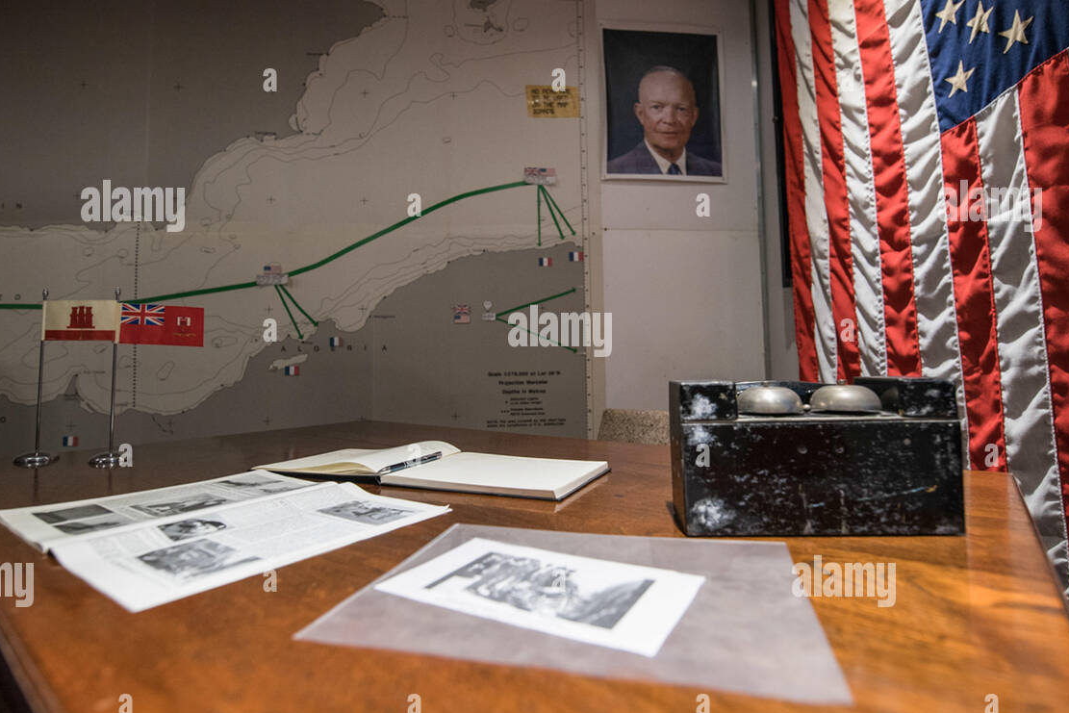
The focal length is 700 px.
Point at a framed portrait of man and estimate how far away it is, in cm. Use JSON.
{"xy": [663, 104], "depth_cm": 190.0}
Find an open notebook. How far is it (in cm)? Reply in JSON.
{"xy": [450, 471], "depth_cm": 79.5}
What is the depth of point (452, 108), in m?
1.87
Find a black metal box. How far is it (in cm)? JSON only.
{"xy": [817, 462], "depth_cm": 56.3}
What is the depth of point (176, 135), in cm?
176.7
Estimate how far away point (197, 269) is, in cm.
176.9
